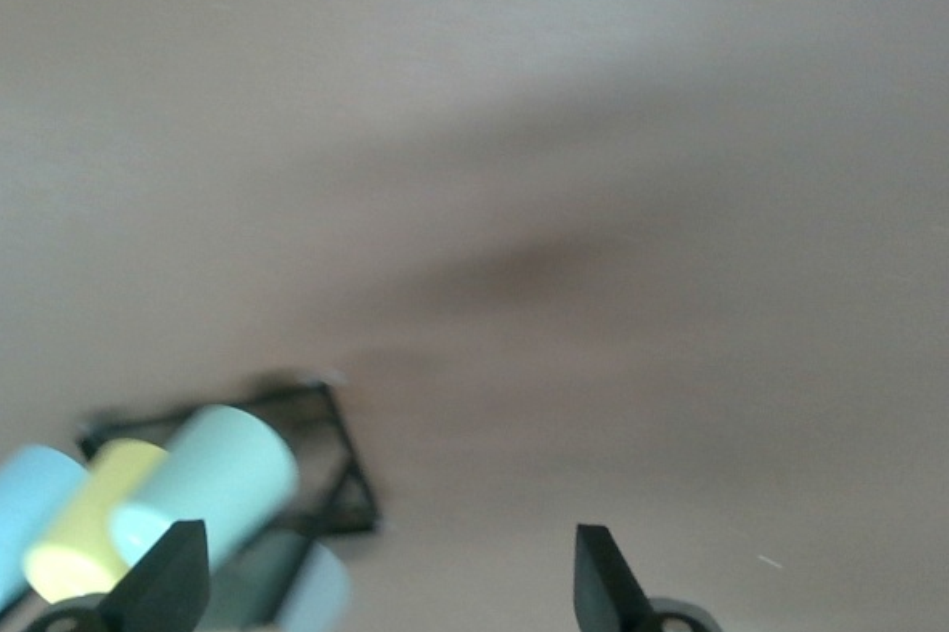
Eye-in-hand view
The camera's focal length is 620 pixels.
wrist camera vertical offset from the gripper's centerline to the yellow cup near [73, 562]
Answer in inches. Answer: 3.8 inches down
What is the forward (approach-axis) distance from the jaw tips to the yellow cup near [73, 562] (inches)? Answer: 6.5 inches
With respect to the gripper, is the light blue cup near [227, 474] located on the left or on the right? Answer: left
would 20 inches of forward travel leave the gripper short of the light blue cup near [227, 474] Answer: no
What's the lateral misalignment of the yellow cup near [73, 562] relative to the jaws (inches)? Answer: 7.4 inches left
